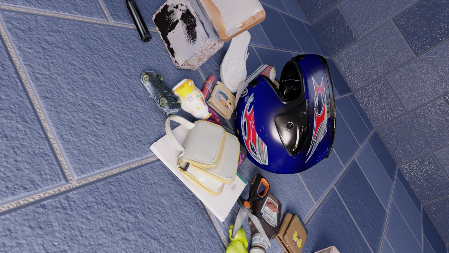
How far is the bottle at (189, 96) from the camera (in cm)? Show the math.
Edges: (184, 79), (205, 119)
Real span ~ 11.0 cm
Span in pixels = sqrt((205 - 184)**2 + (119 - 79)**2) = 45 px
Focal length ~ 320 px
Depth = focal length * real span / span in pixels = 320 * 11.0 / 45 = 78.2 cm
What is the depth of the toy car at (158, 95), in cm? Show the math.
Edges: (144, 71), (176, 112)
Real span ~ 11.8 cm
Span in pixels = sqrt((176 - 144)**2 + (112 - 71)**2) = 52 px
Depth = focal length * real span / span in pixels = 320 * 11.8 / 52 = 72.6 cm
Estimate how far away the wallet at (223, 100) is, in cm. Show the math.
Edges: (217, 81), (229, 119)
Real span ~ 11.6 cm
Span in pixels = sqrt((229 - 217)**2 + (119 - 81)**2) = 40 px
Depth = focal length * real span / span in pixels = 320 * 11.6 / 40 = 92.8 cm
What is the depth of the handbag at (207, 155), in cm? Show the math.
Edges: (207, 120), (207, 192)
Real span ~ 15.2 cm
Span in pixels = 192 - 120 = 72 px
Depth = focal length * real span / span in pixels = 320 * 15.2 / 72 = 67.6 cm
